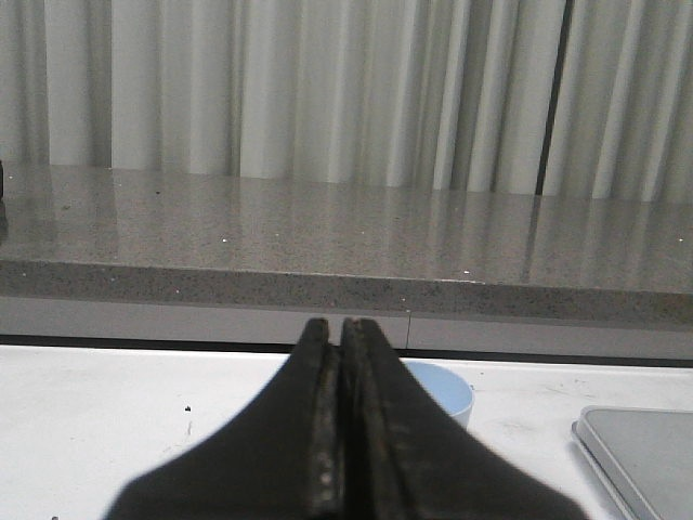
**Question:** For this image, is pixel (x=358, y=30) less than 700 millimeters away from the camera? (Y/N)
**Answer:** N.

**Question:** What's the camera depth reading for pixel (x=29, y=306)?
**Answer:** 577 millimeters from the camera.

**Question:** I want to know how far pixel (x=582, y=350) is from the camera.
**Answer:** The depth is 627 millimeters.

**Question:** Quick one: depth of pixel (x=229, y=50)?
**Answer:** About 1138 millimeters from the camera.

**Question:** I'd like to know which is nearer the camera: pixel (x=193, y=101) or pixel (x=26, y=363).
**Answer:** Going with pixel (x=26, y=363).

